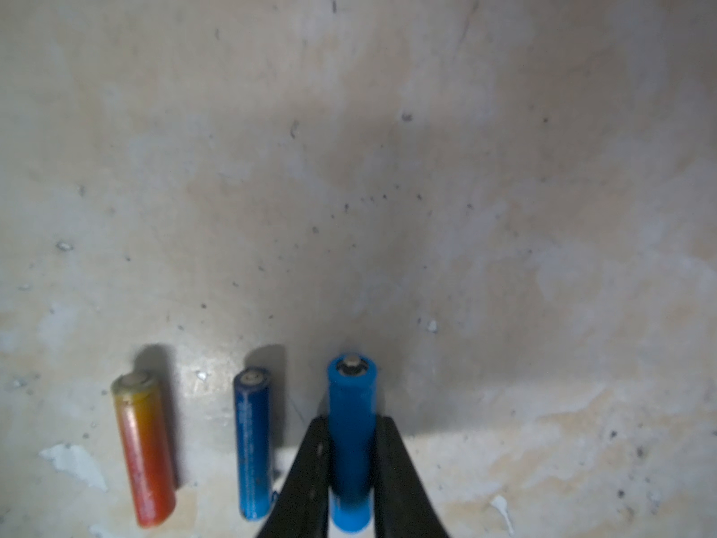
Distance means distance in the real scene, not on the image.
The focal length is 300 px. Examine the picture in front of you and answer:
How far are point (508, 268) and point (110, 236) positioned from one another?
0.109 metres

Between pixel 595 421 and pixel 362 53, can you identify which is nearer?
pixel 362 53

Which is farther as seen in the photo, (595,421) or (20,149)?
(595,421)

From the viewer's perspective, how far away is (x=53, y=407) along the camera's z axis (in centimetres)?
7.9

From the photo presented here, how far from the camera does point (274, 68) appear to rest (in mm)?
69

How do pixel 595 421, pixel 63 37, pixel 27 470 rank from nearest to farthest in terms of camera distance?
pixel 63 37, pixel 27 470, pixel 595 421

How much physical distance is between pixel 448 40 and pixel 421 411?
9.8 centimetres

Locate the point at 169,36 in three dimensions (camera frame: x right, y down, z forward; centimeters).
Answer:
(-4.3, -4.9, 6.4)

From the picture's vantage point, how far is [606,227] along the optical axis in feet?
0.313

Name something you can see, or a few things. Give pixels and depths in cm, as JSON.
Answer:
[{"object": "orange battery", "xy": [144, 447], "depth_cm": 7.7}, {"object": "table", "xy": [505, 232], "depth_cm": 9.0}, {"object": "dark-blue battery", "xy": [251, 443], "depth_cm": 8.1}, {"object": "light-blue battery", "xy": [350, 447], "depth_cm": 8.1}]

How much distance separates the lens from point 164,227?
0.240 ft

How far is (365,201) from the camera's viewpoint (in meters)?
0.081

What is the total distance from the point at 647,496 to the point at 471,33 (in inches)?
6.71

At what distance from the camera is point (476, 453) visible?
4.26 inches

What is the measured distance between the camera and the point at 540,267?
0.311 feet

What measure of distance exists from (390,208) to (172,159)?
0.183 ft

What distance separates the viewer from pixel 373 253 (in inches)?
3.33

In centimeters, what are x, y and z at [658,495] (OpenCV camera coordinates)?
(11.8, 8.4, 12.9)
